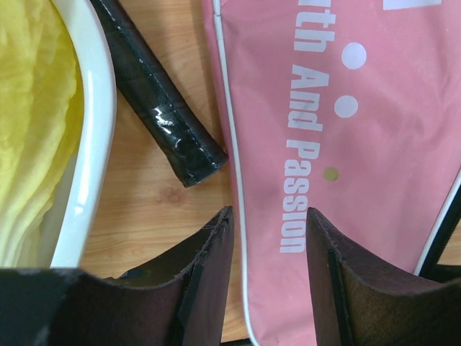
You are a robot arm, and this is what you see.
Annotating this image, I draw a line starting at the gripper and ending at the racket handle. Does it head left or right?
Left
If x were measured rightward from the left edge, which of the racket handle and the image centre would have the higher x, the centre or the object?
The centre
